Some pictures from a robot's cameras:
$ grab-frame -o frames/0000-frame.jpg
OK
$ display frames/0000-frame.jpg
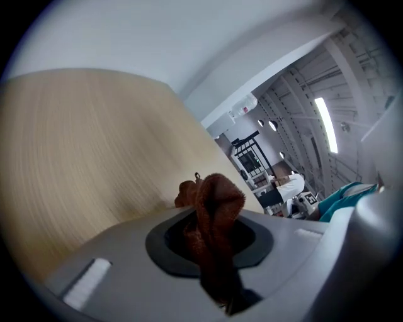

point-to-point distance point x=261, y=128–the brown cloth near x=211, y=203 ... 4.95 m
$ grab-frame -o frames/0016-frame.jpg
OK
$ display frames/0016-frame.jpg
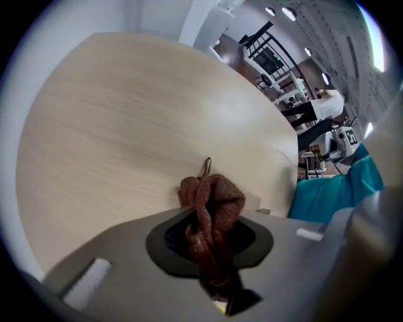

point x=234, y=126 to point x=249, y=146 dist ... 0.06 m
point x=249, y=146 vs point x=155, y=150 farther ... point x=249, y=146
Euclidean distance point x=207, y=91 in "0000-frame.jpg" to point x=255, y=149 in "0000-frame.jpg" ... 3.45 m
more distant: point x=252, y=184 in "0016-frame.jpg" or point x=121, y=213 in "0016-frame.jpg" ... point x=252, y=184 in "0016-frame.jpg"
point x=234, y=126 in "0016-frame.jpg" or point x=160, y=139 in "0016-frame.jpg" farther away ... point x=234, y=126 in "0016-frame.jpg"
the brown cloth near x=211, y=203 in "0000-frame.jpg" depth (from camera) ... 0.08 m
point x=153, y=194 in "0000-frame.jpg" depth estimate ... 0.14 m
